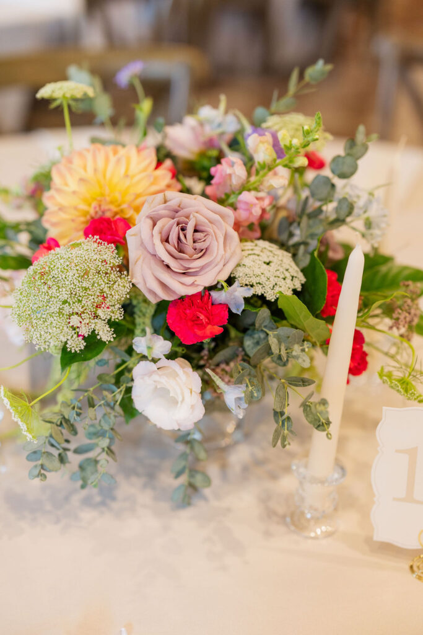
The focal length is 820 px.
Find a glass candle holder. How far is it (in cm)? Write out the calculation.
Location: (314, 502)
Edge pixels: (306, 459), (311, 537)
Size in pixels = √((311 - 306)² + (537 - 459)²) = 78 px
Physical size ≈ 7.2 cm
Depth = focal length · physical size / size in pixels = 820 · 7.2 / 78 = 75.7 cm
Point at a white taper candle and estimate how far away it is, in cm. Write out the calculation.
Location: (338, 366)
Edge pixels: (319, 477), (357, 246)
Size in pixels = √((357 - 319)² + (477 - 246)²) = 234 px
Physical size ≈ 19.6 cm
Depth = focal length · physical size / size in pixels = 820 · 19.6 / 234 = 68.7 cm
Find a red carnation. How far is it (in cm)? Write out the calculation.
Location: (196, 317)
Edge pixels: (167, 320), (227, 315)
Size in pixels = √((227 - 167)² + (320 - 315)²) = 60 px
Physical size ≈ 4.9 cm
Depth = focal length · physical size / size in pixels = 820 · 4.9 / 60 = 67.0 cm
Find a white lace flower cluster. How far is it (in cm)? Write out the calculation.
Location: (72, 296)
Edge pixels: (25, 334), (118, 258)
Size in pixels = √((118 - 25)² + (334 - 258)²) = 120 px
Physical size ≈ 9.7 cm
Depth = focal length · physical size / size in pixels = 820 · 9.7 / 120 = 66.3 cm
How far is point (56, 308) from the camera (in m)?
0.649
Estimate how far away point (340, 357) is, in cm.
68.1
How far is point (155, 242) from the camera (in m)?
0.651
